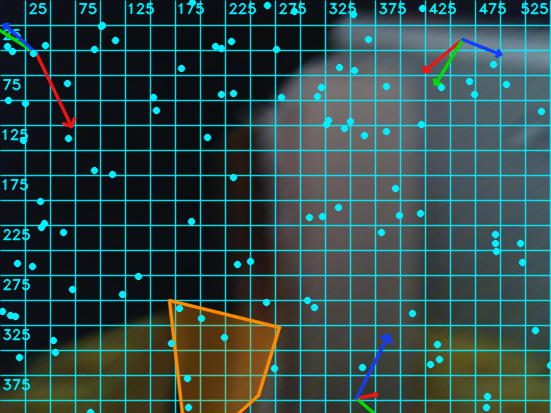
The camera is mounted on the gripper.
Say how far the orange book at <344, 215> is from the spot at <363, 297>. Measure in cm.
Close to 1.6 cm.

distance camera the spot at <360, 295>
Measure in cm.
6.4 cm from the camera.

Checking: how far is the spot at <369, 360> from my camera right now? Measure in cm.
6.5 cm from the camera.

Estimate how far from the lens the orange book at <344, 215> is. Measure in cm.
6.2 cm, roughly.

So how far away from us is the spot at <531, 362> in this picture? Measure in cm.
It's about 6.5 cm away.

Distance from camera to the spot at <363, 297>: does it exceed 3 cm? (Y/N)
Y.

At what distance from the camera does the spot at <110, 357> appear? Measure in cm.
Maybe 7.0 cm.

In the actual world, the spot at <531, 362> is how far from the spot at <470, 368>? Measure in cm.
They're about 1.1 cm apart.

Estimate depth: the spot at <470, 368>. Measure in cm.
I'd say 7.0 cm.

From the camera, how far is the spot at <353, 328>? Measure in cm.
6.4 cm from the camera.

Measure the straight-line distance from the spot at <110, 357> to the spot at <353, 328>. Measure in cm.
It comes to 5.1 cm.

